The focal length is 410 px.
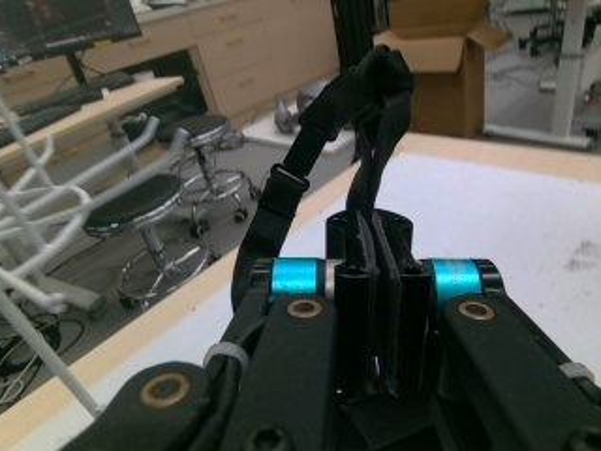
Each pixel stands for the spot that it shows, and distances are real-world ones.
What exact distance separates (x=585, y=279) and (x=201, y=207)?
1731 mm

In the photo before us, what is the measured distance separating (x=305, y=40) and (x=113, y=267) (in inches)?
89.47

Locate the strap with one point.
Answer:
(303, 155)

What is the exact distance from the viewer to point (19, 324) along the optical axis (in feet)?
0.637

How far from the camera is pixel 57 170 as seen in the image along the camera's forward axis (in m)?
1.674

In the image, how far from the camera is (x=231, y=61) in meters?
2.757

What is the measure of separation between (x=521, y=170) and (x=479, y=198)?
9.9 centimetres

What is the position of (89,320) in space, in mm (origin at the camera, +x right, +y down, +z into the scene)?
(-747, 337, 1488)

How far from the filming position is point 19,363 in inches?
52.62

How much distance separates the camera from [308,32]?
3.147 meters

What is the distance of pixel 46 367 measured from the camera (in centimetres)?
130.4

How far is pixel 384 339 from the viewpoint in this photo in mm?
81

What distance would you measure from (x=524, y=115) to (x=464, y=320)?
8.157 ft

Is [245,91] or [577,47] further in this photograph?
[245,91]

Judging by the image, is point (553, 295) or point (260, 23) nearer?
point (553, 295)

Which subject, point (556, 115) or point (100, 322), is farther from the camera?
point (556, 115)

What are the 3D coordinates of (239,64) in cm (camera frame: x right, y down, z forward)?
(-41.0, -109.4, 280.2)

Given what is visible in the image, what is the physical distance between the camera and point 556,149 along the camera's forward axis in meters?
1.832
